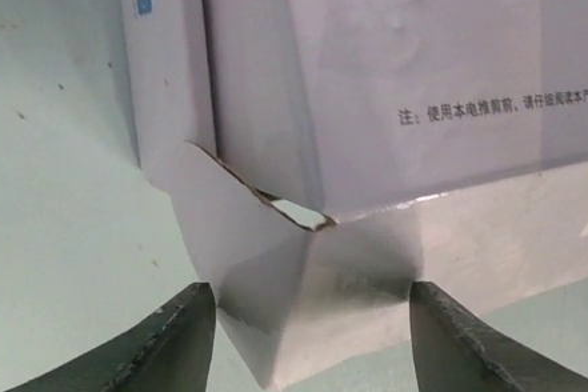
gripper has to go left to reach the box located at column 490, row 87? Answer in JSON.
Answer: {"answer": false}
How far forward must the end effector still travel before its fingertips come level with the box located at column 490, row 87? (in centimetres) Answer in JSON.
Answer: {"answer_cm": 2.6}
